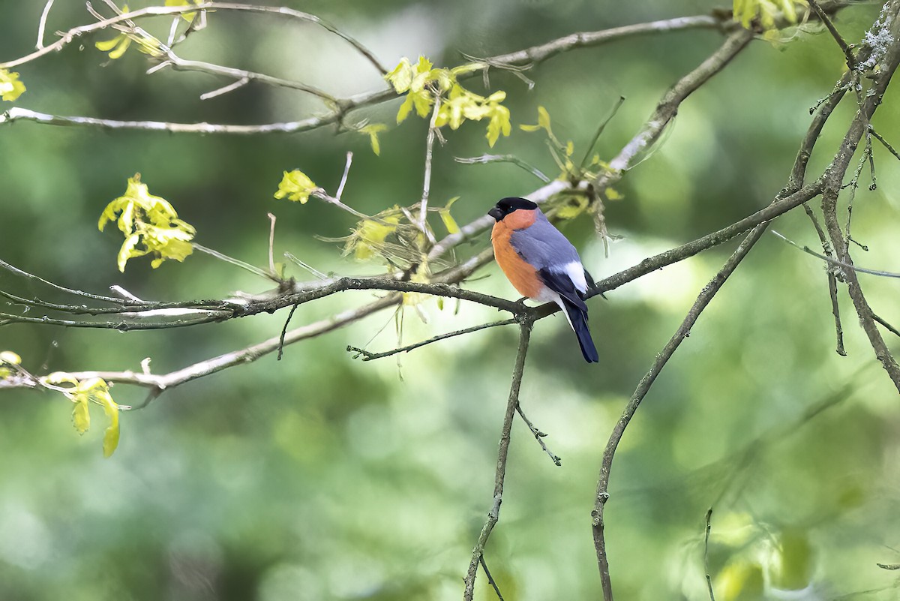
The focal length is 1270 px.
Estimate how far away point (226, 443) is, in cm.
139.7
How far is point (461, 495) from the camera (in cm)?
141.8
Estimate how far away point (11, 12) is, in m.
1.38
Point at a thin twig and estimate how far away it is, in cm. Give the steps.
Location: (424, 342)
Edges: (354, 358), (514, 320)
Apparent size = sqrt((514 - 354)^2 + (358 - 320)^2) = 164 px
True size ≈ 12.3 cm
Depth = focal length * true size / apparent size = 1270 * 12.3 / 164 = 95.2 cm
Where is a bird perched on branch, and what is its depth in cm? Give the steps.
Location: (541, 265)
Edges: (500, 202), (598, 360)
Apparent size = sqrt((598 - 500)^2 + (360 - 202)^2) = 186 px
True size ≈ 16.9 cm
Depth = focal length * true size / apparent size = 1270 * 16.9 / 186 = 115.4 cm
